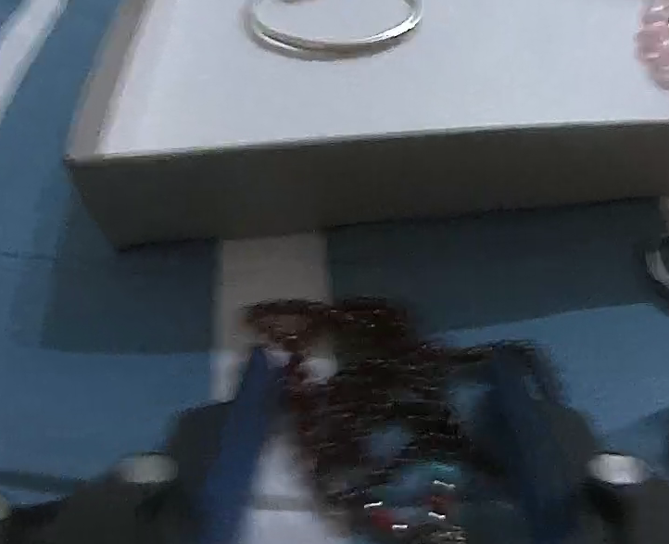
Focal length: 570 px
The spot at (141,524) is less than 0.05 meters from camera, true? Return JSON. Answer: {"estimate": false}
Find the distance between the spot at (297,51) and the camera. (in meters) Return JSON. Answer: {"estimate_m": 0.197}
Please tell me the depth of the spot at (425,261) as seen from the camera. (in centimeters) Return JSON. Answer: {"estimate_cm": 14.4}
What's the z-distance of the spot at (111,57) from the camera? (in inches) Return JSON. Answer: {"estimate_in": 6.2}
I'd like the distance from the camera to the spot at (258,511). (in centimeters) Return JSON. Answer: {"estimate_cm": 11.2}
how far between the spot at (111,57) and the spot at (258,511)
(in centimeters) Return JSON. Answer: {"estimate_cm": 13.4}
